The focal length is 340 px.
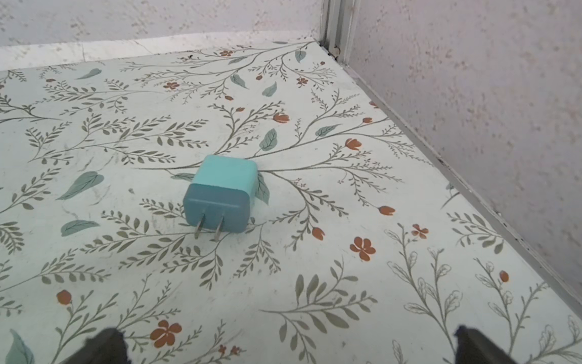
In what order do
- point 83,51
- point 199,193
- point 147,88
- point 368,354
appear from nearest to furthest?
point 368,354
point 199,193
point 147,88
point 83,51

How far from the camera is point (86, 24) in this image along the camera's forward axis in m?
0.405

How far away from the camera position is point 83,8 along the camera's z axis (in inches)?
15.48

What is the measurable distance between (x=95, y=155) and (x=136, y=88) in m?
0.104

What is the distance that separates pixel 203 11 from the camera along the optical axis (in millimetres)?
439

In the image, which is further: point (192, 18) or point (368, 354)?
point (192, 18)

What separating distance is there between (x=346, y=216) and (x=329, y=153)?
68 mm

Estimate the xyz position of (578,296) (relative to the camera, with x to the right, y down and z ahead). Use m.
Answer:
(0.226, 0.082, 0.271)

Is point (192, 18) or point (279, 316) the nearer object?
point (279, 316)

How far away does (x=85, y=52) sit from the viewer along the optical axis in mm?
419

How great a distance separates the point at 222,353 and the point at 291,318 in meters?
0.040

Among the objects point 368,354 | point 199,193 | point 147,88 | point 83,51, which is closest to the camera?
point 368,354

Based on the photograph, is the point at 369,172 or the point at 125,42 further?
the point at 125,42

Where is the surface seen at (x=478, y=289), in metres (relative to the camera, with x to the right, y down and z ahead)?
(0.118, 0.062, 0.217)

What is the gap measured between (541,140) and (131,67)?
413 millimetres

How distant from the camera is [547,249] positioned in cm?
28.7

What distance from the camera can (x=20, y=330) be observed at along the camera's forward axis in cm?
18.5

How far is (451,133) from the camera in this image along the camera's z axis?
357 millimetres

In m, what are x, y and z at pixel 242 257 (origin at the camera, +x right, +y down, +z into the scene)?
(-0.031, 0.044, 0.223)

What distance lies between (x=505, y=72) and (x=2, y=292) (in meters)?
0.390

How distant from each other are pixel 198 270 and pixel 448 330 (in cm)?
15.0

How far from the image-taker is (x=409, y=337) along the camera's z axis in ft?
0.640

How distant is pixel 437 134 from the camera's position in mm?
377
